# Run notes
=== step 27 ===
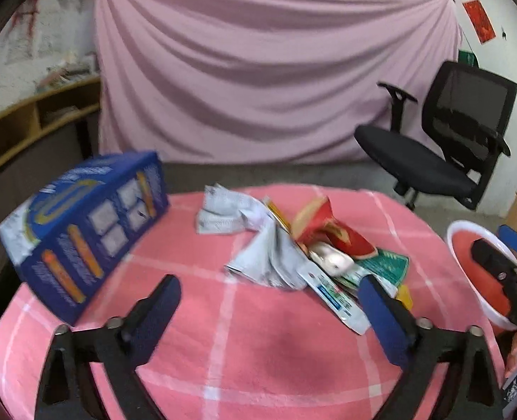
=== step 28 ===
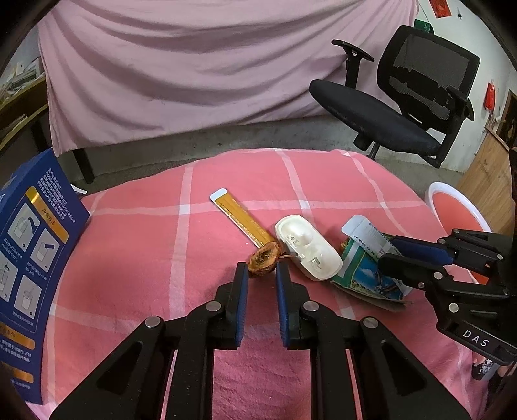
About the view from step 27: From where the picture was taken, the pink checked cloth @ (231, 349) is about 12.3 cm away.
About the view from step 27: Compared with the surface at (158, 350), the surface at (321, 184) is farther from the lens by 106.0 cm.
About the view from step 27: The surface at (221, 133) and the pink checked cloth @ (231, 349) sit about 93.2 cm from each other.
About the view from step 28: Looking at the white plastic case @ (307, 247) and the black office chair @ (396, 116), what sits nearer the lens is the white plastic case.
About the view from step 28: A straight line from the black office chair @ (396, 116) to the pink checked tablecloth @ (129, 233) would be 74.4 cm long.
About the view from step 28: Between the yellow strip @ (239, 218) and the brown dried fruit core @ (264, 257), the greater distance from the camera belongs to the yellow strip.
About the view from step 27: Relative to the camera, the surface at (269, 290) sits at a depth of 17.2 cm.
